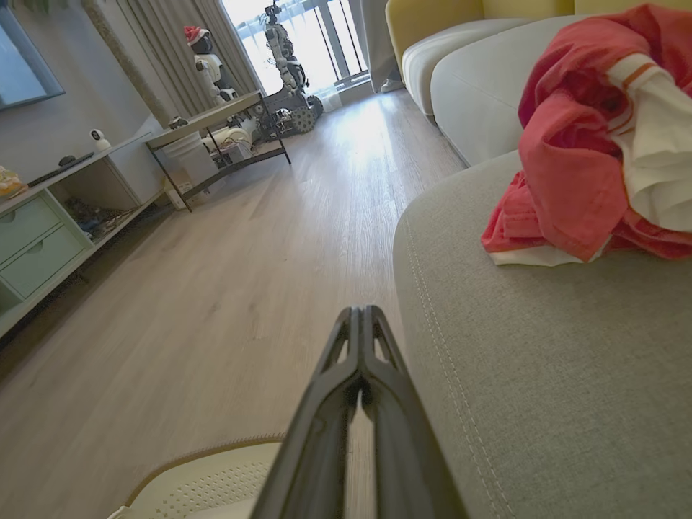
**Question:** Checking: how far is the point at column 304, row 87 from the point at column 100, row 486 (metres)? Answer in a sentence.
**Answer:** The distance of the point at column 304, row 87 from the point at column 100, row 486 is about 3.27 m.

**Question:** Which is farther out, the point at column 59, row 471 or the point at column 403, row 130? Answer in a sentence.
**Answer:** Seen from the camera, of the point at column 59, row 471 and the point at column 403, row 130 the further one is the point at column 403, row 130.

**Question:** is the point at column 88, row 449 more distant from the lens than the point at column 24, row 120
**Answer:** no

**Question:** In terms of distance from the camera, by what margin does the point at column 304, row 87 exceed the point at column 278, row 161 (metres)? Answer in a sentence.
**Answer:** With the point at column 278, row 161 set to zero depth, the point at column 304, row 87 sits at 0.73 m.

